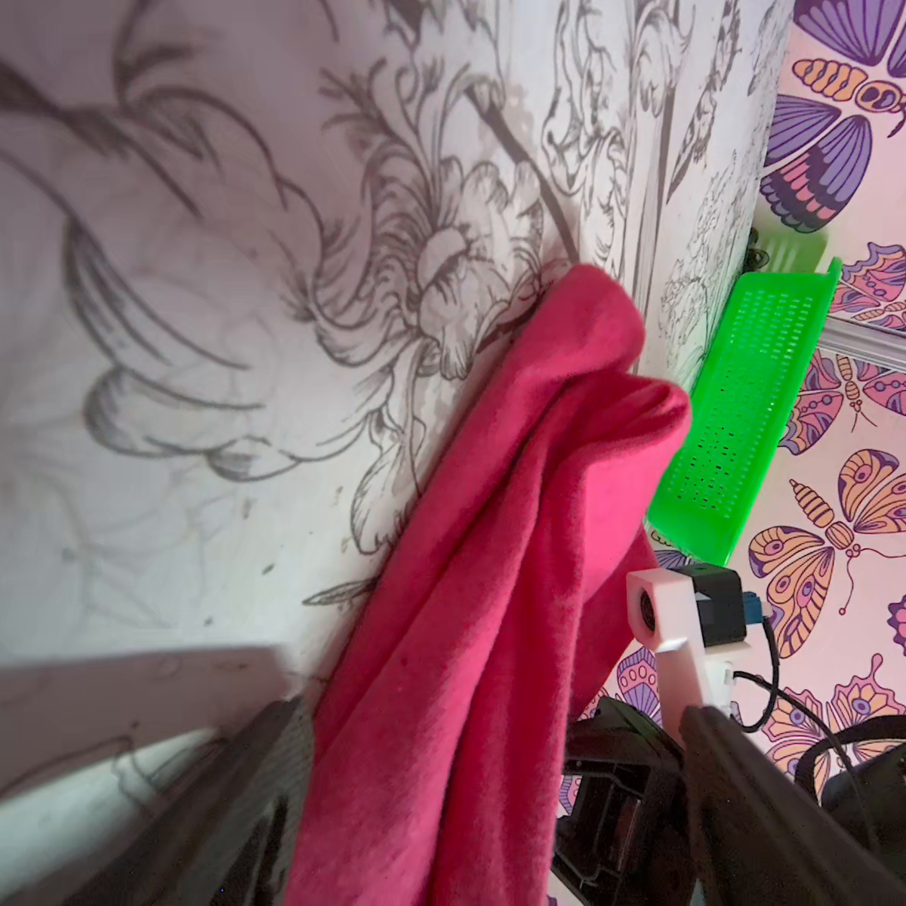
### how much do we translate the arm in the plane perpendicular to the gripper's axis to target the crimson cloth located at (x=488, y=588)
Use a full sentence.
To face the crimson cloth located at (x=488, y=588) head-on, the hand should translate 0.003 meters left and 0.010 meters up.

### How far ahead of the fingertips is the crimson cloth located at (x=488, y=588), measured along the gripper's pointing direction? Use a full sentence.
The remaining forward travel before the fingers are even with the crimson cloth located at (x=488, y=588) is 0.025 meters.

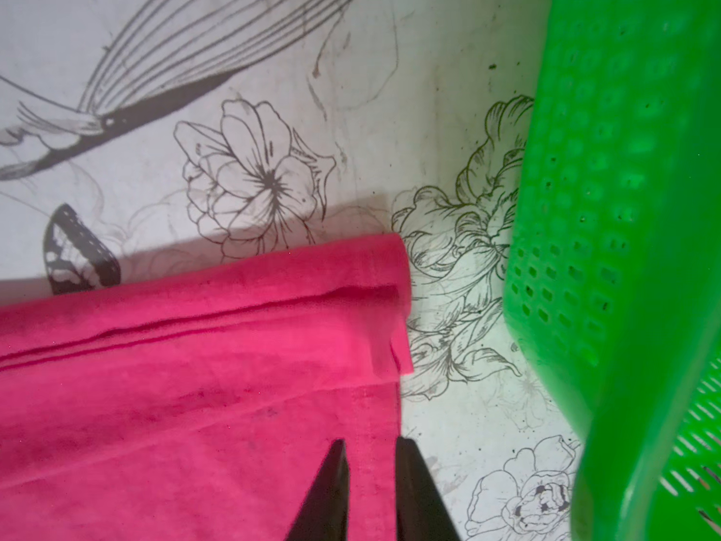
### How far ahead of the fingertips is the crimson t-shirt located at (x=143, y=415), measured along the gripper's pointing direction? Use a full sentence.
The remaining forward travel before the fingers are even with the crimson t-shirt located at (x=143, y=415) is 0.028 meters.

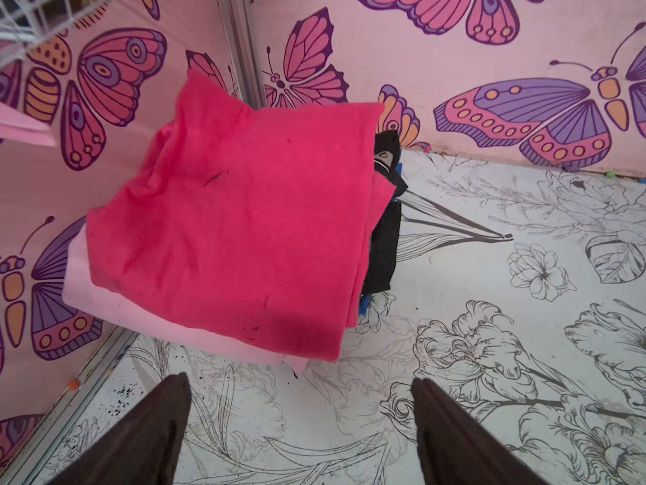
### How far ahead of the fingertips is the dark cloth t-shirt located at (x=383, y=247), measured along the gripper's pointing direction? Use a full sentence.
The remaining forward travel before the fingers are even with the dark cloth t-shirt located at (x=383, y=247) is 0.181 meters.

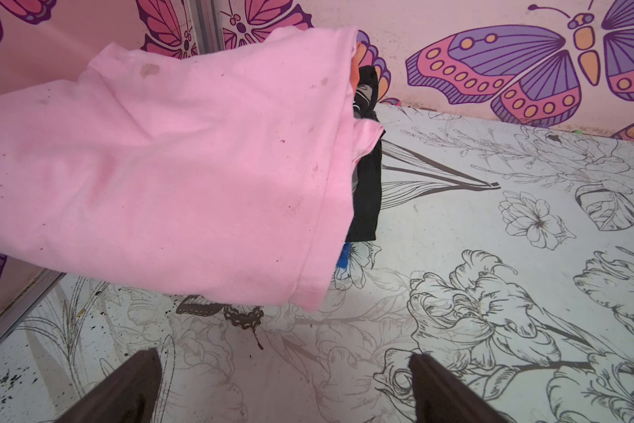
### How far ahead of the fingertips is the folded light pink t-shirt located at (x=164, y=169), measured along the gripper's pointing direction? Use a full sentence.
The remaining forward travel before the fingers are even with the folded light pink t-shirt is 0.095 meters.

